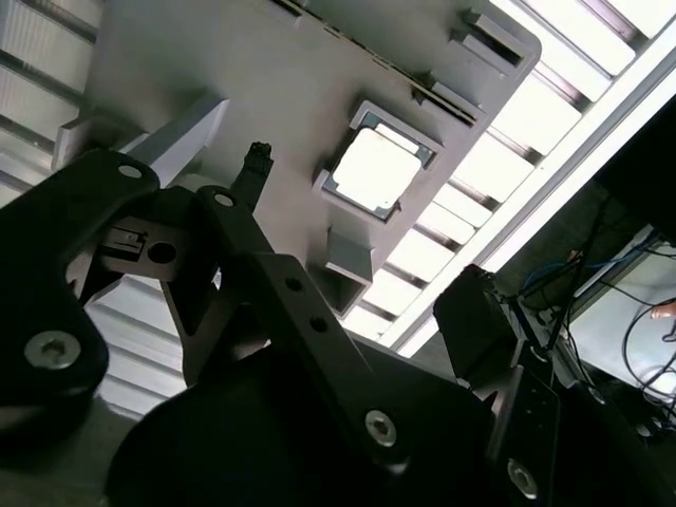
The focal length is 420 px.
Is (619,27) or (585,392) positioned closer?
(585,392)

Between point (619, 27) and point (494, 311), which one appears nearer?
point (494, 311)

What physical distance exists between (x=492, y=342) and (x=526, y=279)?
1362mm

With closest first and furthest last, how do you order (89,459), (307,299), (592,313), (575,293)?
(89,459)
(307,299)
(575,293)
(592,313)

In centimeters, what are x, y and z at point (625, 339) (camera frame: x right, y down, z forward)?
(90.6, 27.5, 129.6)

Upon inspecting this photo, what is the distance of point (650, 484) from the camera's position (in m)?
0.082

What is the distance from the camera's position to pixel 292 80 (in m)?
0.239

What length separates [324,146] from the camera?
25.9 cm

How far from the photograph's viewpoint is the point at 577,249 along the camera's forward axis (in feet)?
4.225

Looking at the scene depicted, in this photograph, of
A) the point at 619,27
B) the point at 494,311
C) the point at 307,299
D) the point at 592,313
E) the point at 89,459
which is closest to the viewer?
the point at 89,459

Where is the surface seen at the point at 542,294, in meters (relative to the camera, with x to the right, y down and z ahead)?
(0.652, 0.135, 1.319)

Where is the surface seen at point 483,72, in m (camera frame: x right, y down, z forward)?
(0.082, -0.100, 0.233)

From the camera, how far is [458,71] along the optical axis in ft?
0.766

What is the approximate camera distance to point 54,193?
80mm

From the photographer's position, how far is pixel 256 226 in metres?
0.104

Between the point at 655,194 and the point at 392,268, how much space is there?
975 millimetres

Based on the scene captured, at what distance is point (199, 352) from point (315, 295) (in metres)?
0.037

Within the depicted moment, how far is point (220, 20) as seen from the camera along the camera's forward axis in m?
0.224

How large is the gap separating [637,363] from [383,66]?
5.153ft

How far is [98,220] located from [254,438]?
51 mm

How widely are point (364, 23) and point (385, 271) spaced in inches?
6.65

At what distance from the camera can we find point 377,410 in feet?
0.216

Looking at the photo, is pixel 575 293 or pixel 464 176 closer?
pixel 464 176
